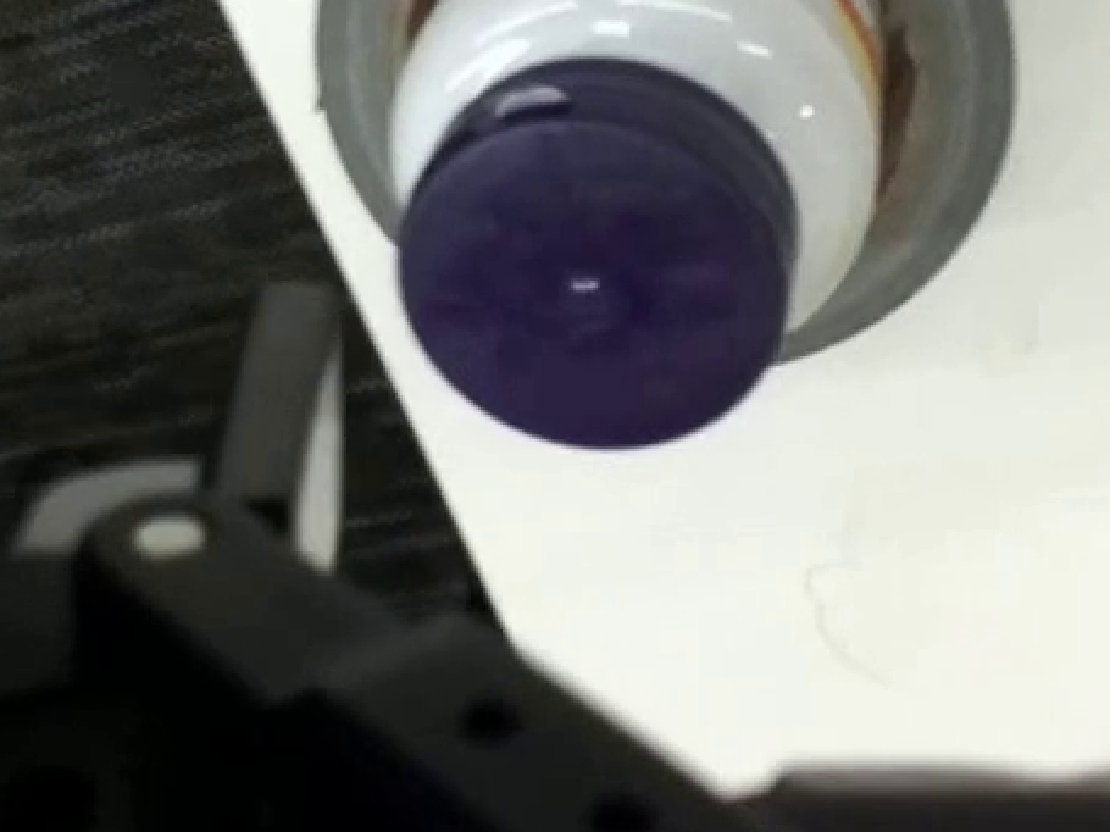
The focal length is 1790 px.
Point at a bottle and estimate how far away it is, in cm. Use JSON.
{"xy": [637, 84], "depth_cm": 18.9}
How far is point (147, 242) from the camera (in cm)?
132.2
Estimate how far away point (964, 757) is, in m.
0.37
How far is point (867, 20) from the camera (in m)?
0.23
